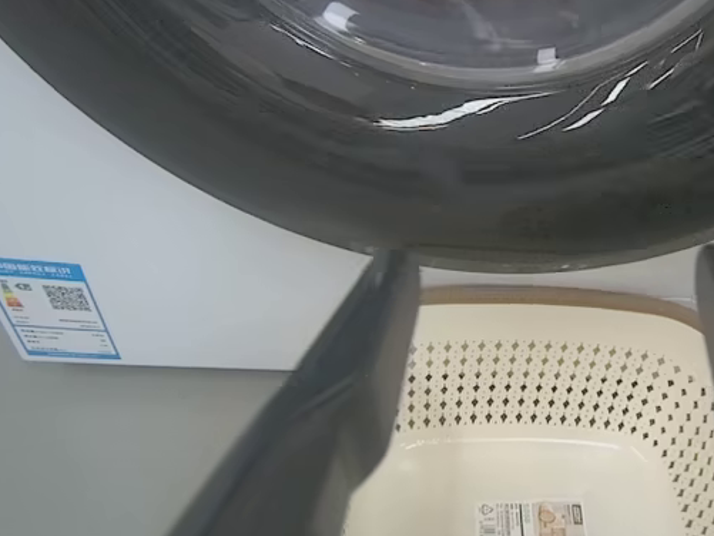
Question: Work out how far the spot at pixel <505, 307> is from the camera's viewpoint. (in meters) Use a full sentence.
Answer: The spot at pixel <505, 307> appears at a camera distance of 0.486 m.

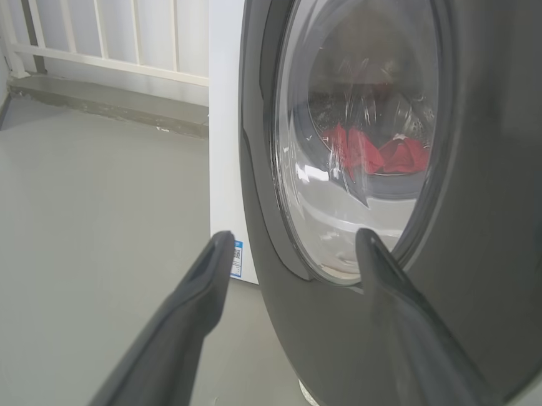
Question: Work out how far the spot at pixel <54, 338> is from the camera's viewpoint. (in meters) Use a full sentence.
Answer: The spot at pixel <54, 338> appears at a camera distance of 0.577 m.

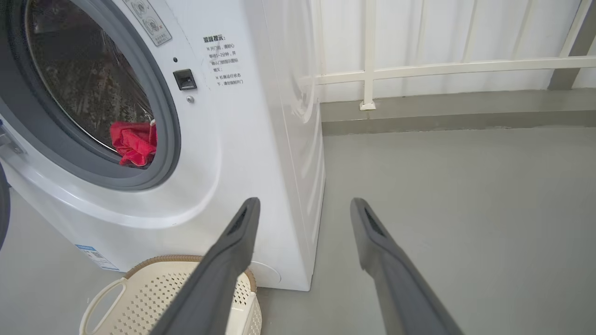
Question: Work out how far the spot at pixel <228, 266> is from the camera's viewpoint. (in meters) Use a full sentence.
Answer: The spot at pixel <228, 266> appears at a camera distance of 0.073 m.

